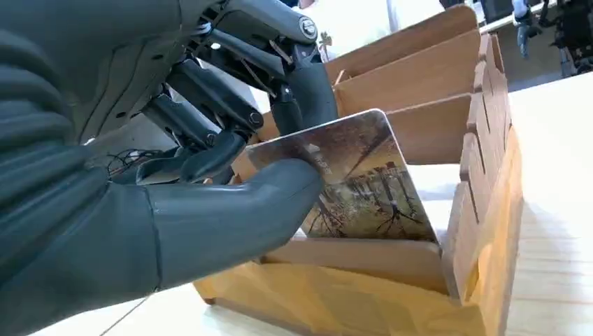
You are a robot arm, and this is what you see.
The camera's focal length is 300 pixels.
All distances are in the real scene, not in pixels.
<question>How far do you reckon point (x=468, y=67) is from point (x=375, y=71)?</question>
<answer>0.062 meters</answer>
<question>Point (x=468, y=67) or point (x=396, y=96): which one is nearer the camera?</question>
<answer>point (x=468, y=67)</answer>
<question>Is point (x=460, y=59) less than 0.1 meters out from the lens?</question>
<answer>no</answer>
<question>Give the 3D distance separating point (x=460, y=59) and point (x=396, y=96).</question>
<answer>0.048 meters</answer>
